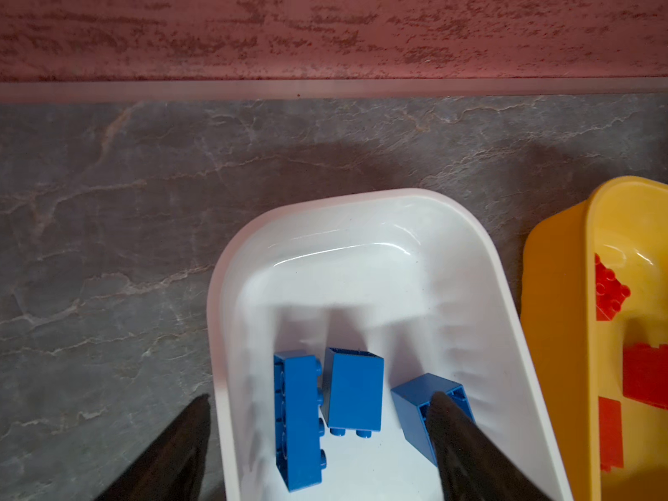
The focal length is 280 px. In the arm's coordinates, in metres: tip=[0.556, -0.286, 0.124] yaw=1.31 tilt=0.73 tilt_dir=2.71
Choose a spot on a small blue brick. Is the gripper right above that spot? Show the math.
Small blue brick: at (296, 368)
Where the gripper would land: (298, 376)
Error right in the image ≈ -0.001 m
Error up in the image ≈ 0.005 m
Image right, in the arm's axes = (cos(yaw), sin(yaw)) = (cos(1.31), sin(1.31)) = (0.258, 0.966)
Image up, in the arm's axes = (-sin(yaw), cos(yaw)) = (-0.966, 0.258)
Move = error right × image right + error up × image up = -0.001 × (0.258, 0.966) + 0.005 × (-0.966, 0.258) = (-0.005, 0.000) m
Target = tip + move = (0.556, -0.286) + (-0.005, 0.000) = (0.551, -0.286) m
Distance to move = √((-0.005)² + 0.000²) = 0.005 m
Lined up (within 0.02 m)? 0.005 < 0.02, so yes
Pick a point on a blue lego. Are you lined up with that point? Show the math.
Blue lego: at (354, 369)
Where the gripper would land: (298, 376)
Error right in the image ≈ 0.033 m
Error up in the image ≈ 0.003 m
Image right, in the arm's axes = (cos(yaw), sin(yaw)) = (cos(1.31), sin(1.31)) = (0.258, 0.966)
Image up, in the arm's axes = (-sin(yaw), cos(yaw)) = (-0.966, 0.258)
Move = error right × image right + error up × image up = 0.033 × (0.258, 0.966) + 0.003 × (-0.966, 0.258) = (0.006, 0.033) m
Target = tip + move = (0.556, -0.286) + (0.006, 0.033) = (0.562, -0.253) m
Distance to move = √(0.006² + 0.033²) = 0.034 m
Lined up (within 0.02 m)? 0.034 ≥ 0.02, so no
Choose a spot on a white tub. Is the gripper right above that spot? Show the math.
White tub: at (377, 272)
Where the gripper would land: (298, 376)
Error right in the image ≈ 0.062 m
Error up in the image ≈ 0.063 m
Image right, in the arm's axes = (cos(yaw), sin(yaw)) = (cos(1.31), sin(1.31)) = (0.258, 0.966)
Image up, in the arm's axes = (-sin(yaw), cos(yaw)) = (-0.966, 0.258)
Move = error right × image right + error up × image up = 0.062 × (0.258, 0.966) + 0.063 × (-0.966, 0.258) = (-0.045, 0.076) m
Target = tip + move = (0.556, -0.286) + (-0.045, 0.076) = (0.511, -0.210) m
Distance to move = √((-0.045)² + 0.076²) = 0.088 m
Lined up (within 0.02 m)? 0.088 ≥ 0.02, so no
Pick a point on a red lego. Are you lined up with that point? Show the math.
Red lego: at (611, 426)
Where the gripper would land: (298, 376)
Error right in the image ≈ 0.208 m
Error up in the image ≈ -0.036 m
Image right, in the arm's axes = (cos(yaw), sin(yaw)) = (cos(1.31), sin(1.31)) = (0.258, 0.966)
Image up, in the arm's axes = (-sin(yaw), cos(yaw)) = (-0.966, 0.258)
Move = error right × image right + error up × image up = 0.208 × (0.258, 0.966) + (-0.036) × (-0.966, 0.258) = (0.088, 0.192) m
Target = tip + move = (0.556, -0.286) + (0.088, 0.192) = (0.644, -0.094) m
Distance to move = √(0.088² + 0.192²) = 0.211 m
Lined up (within 0.02 m)? 0.211 ≥ 0.02, so no
